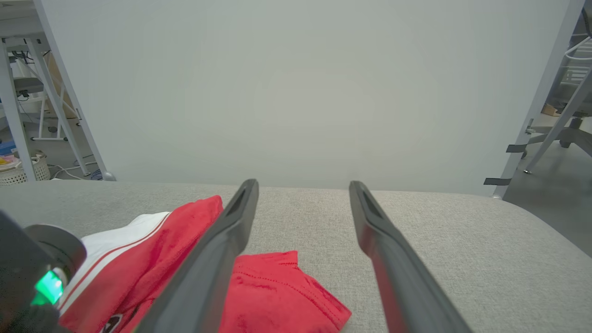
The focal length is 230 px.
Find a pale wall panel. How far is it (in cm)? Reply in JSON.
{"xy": [296, 92], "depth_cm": 54.3}
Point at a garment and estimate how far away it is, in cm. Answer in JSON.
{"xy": [272, 291], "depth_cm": 16.7}
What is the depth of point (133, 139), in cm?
67.0
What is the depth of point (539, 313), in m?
0.199
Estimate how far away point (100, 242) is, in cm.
22.8
